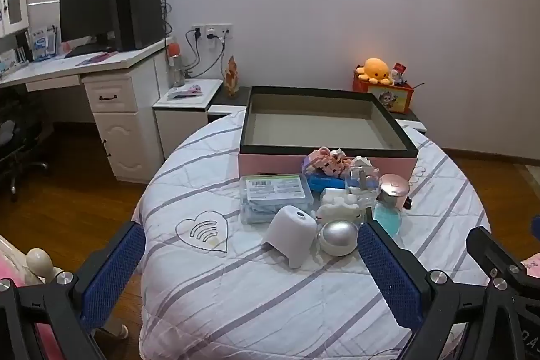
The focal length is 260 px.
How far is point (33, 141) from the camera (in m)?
1.322
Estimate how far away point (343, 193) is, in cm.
30.5
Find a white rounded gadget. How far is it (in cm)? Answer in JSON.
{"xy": [291, 232], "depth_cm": 25.3}
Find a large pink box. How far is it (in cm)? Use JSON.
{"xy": [288, 123], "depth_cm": 51.9}
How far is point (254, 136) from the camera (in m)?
0.478
